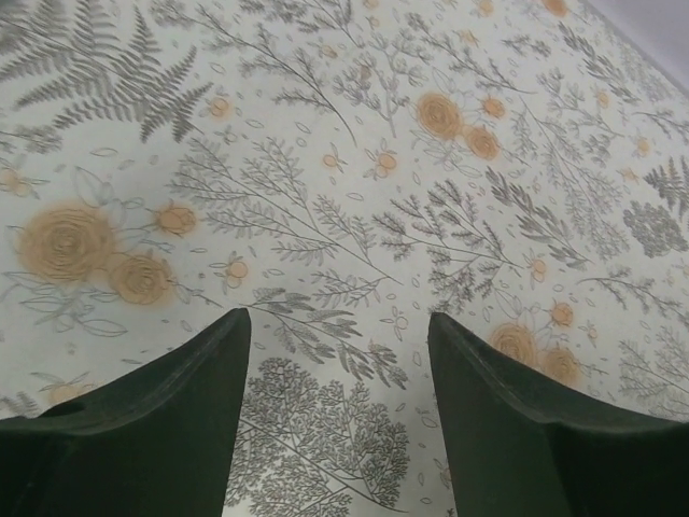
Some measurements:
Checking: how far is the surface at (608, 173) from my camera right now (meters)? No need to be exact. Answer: 0.40 m
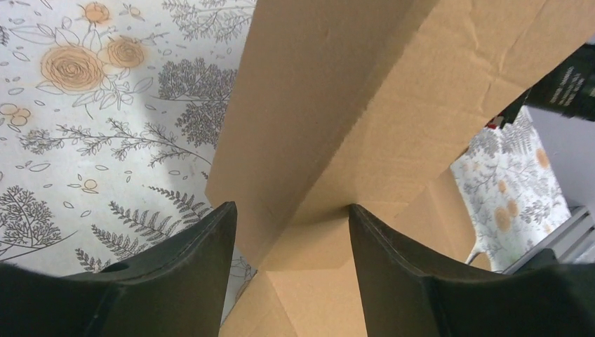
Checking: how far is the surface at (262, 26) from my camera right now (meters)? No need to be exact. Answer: 0.13 m
